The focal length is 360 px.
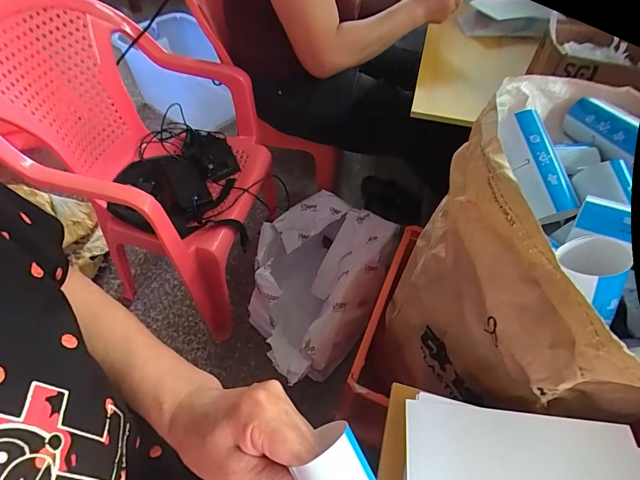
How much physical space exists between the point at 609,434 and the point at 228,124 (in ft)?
5.502

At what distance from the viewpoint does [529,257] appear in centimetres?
30.3

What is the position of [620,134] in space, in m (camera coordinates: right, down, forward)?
(0.336, -0.119, 0.408)

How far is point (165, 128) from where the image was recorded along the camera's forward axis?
911 mm

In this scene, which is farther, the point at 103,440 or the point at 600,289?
the point at 600,289

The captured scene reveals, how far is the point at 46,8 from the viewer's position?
2.232ft

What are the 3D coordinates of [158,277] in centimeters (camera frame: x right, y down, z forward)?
(-48.8, 11.4, 110.0)

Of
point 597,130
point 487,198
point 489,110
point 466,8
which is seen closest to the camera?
point 487,198

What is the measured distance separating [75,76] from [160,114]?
88.2 cm

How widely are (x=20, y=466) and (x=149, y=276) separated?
3.340 ft

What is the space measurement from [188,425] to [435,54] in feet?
2.977

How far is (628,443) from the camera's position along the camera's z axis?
297 mm

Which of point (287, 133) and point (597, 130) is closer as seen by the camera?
point (597, 130)

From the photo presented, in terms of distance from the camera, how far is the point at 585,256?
297mm

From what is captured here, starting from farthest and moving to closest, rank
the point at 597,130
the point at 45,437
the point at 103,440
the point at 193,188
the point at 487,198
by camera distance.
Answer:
the point at 193,188
the point at 597,130
the point at 487,198
the point at 103,440
the point at 45,437

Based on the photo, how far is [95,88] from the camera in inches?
30.58

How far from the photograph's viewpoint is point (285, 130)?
1.000 metres

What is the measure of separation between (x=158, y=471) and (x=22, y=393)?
0.175 metres

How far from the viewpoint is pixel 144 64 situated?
6.359ft

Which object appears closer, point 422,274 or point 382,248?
point 422,274

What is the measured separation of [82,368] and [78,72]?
0.769m

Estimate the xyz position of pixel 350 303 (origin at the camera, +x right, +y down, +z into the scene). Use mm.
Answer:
(73, 150, 862)

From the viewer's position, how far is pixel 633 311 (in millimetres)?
345
